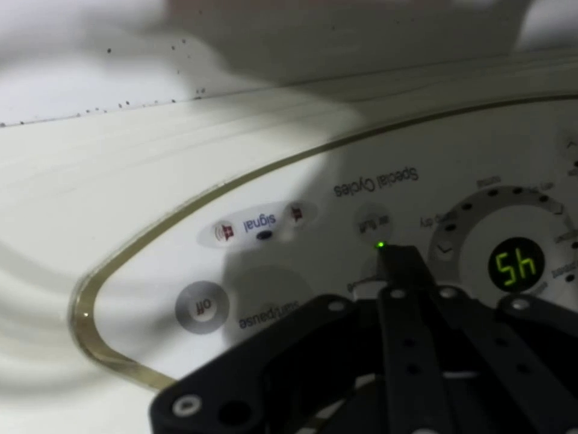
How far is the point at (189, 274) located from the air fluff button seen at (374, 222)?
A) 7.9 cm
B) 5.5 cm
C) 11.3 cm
A

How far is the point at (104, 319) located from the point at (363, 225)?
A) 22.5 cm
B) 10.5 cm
B

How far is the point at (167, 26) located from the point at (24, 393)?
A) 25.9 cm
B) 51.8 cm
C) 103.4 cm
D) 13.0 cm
D

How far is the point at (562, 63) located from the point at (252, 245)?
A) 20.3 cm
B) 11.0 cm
A

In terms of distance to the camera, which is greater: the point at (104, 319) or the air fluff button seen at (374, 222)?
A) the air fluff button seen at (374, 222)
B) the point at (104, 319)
A

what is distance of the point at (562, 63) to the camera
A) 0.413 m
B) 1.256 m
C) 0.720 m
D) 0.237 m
D

